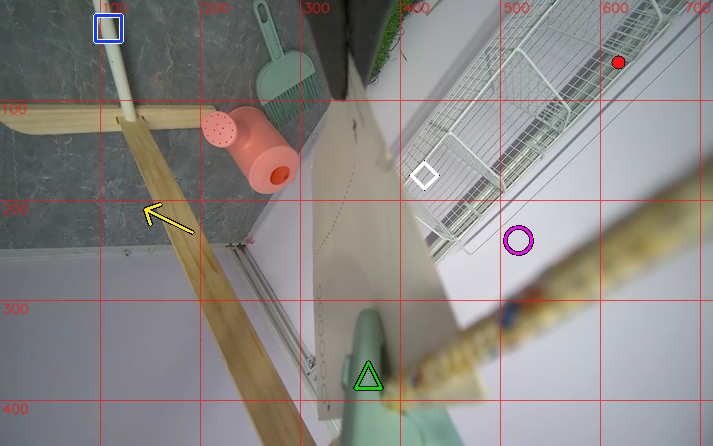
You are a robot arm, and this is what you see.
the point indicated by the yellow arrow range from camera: 457 millimetres.
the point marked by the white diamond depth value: 488 millimetres.
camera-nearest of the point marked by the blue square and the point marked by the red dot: The point marked by the blue square.
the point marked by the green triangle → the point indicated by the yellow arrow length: 552 millimetres.
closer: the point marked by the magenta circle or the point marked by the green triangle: The point marked by the green triangle.
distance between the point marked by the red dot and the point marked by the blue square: 648 millimetres.
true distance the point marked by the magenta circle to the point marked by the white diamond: 191 millimetres.
